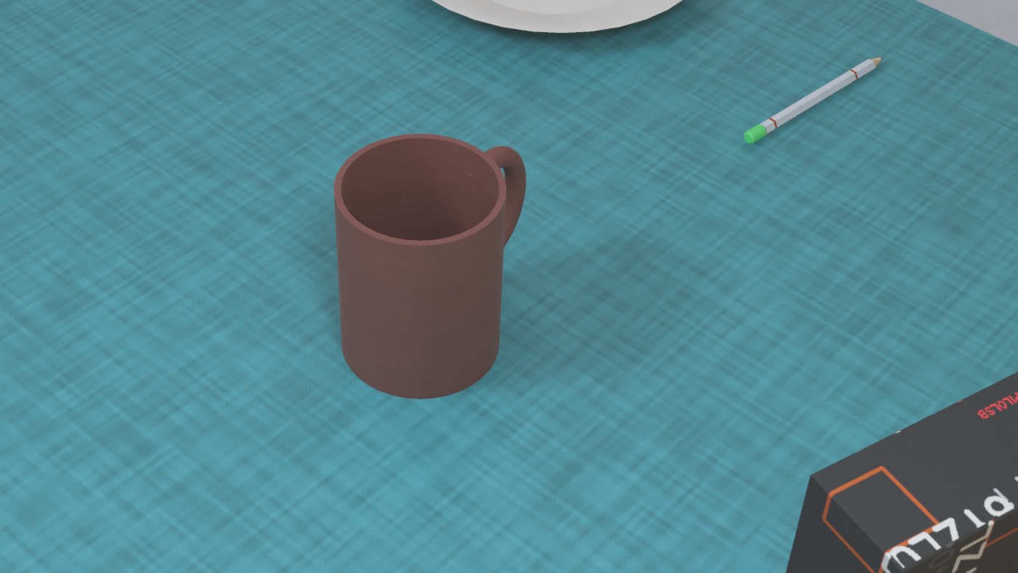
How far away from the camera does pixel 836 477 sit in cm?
47.9

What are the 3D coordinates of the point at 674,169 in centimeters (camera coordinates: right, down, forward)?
(8.7, -6.1, 85.6)

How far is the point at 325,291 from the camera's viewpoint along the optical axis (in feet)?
2.562

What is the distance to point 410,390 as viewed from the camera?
28.73 inches

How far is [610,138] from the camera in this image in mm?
873

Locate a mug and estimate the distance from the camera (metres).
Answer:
(426,288), 0.686 metres

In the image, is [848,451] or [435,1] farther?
[435,1]

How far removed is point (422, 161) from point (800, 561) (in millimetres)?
295

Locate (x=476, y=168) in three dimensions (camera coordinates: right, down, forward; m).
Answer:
(-0.014, -0.052, 0.719)

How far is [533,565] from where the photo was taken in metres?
0.669

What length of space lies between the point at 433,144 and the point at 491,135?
15.3cm

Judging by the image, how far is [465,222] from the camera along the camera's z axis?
74.6cm

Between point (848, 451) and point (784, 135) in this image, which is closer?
point (848, 451)

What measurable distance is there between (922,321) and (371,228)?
26.6 cm

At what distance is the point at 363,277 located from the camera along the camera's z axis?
2.272 feet

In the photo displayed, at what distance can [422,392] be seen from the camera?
73.0 cm

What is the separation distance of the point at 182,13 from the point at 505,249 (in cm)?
27.0

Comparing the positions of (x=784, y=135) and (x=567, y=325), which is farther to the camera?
(x=784, y=135)
